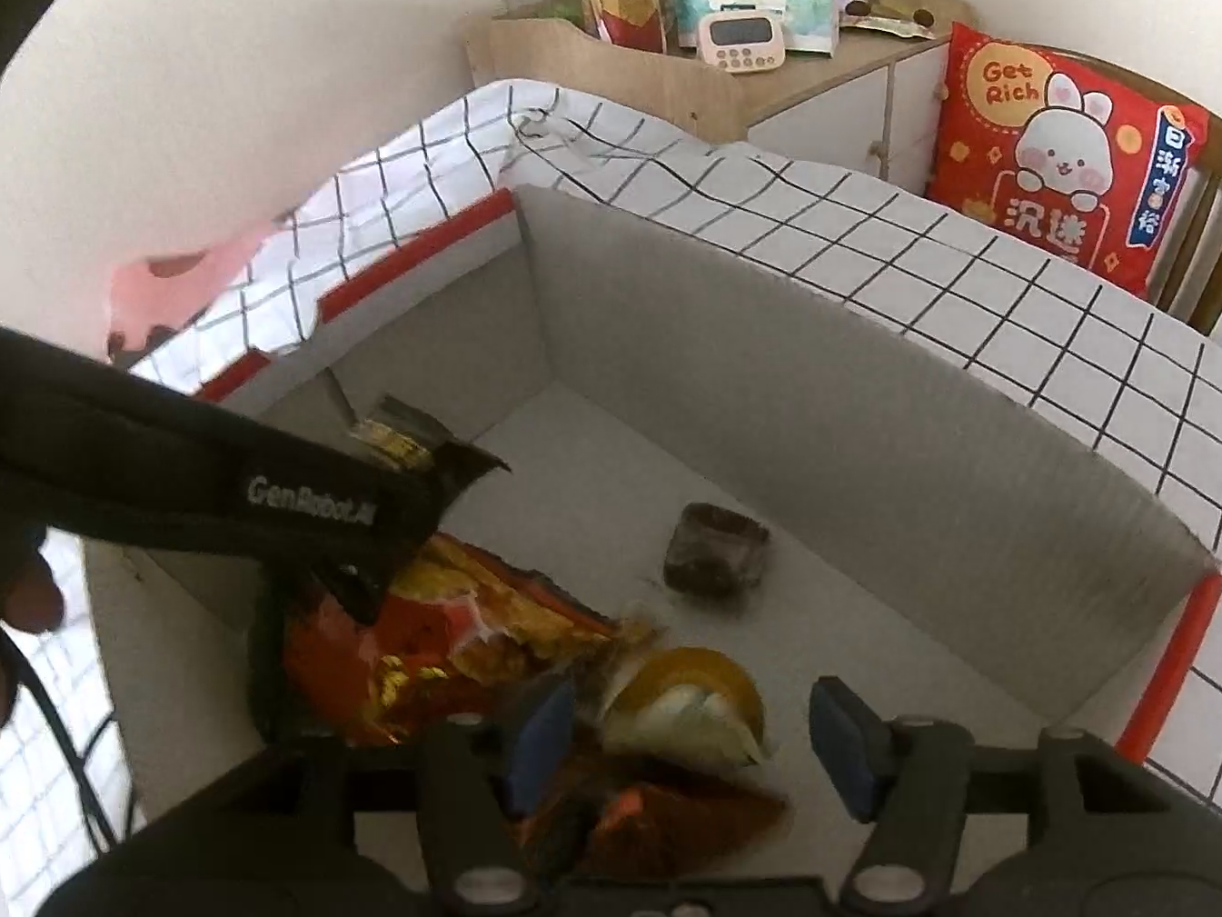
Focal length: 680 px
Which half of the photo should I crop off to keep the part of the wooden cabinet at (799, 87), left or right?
Left

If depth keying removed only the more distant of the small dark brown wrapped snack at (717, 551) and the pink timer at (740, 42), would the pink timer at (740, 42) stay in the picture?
No

